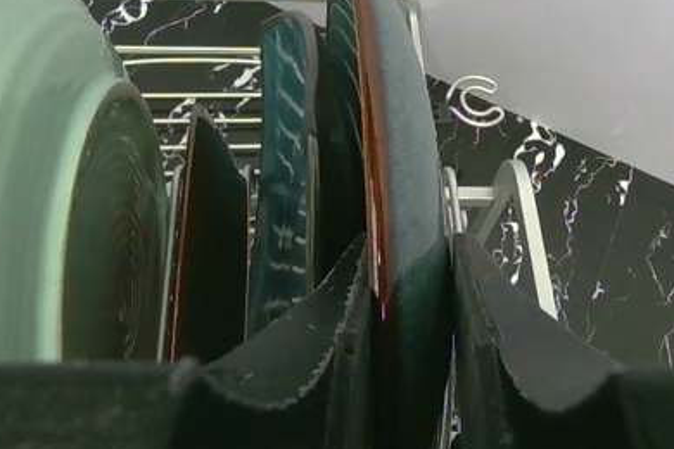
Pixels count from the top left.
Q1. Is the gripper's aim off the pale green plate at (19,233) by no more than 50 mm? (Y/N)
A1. N

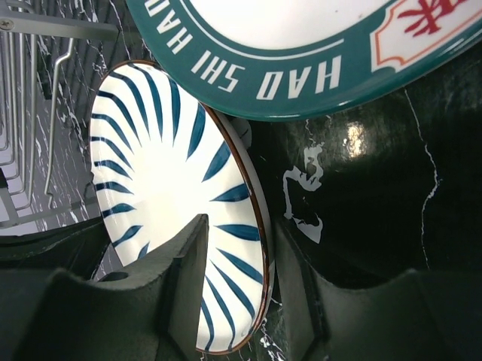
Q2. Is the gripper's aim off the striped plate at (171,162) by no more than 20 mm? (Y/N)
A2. N

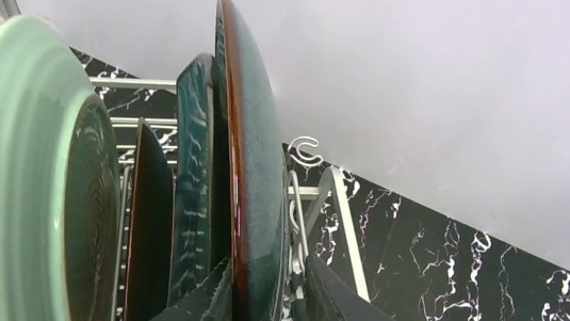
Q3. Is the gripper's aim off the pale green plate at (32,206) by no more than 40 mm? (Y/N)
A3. N

